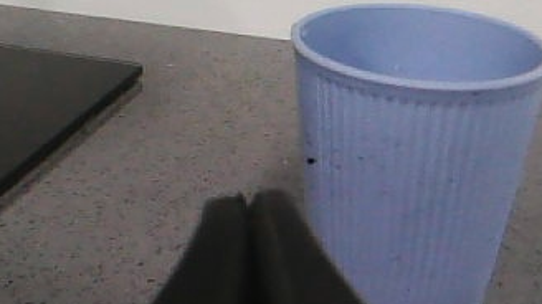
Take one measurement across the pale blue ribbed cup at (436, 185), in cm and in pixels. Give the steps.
True size ≈ 6.7 cm
Edges: (304, 149), (511, 206)
Size in pixels = √((511 - 304)² + (206 - 149)²) = 215 px
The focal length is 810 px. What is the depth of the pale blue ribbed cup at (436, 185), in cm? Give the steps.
Distance from the camera = focal length · true size / size in pixels = 810 · 6.7 / 215 = 25.2 cm
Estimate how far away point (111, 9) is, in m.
0.63
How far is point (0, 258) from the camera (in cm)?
32.7
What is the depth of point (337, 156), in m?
0.25
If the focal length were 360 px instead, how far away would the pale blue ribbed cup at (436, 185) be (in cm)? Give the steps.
Distance from the camera = focal length · true size / size in pixels = 360 · 6.7 / 215 = 11.2 cm
